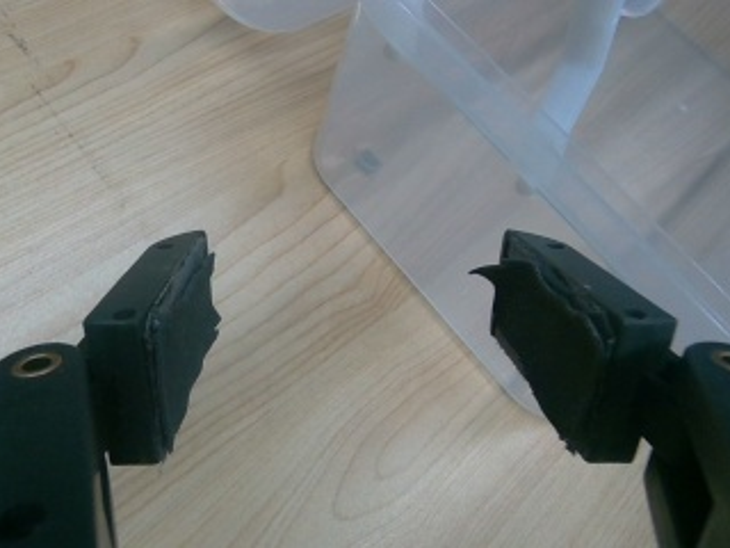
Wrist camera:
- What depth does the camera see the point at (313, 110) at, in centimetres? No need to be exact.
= 25
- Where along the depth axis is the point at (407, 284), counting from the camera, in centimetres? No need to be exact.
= 22
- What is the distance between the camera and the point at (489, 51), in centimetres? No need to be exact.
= 30
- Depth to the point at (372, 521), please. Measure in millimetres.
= 180
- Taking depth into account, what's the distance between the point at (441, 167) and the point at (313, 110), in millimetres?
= 100
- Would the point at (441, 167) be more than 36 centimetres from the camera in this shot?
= Nope.
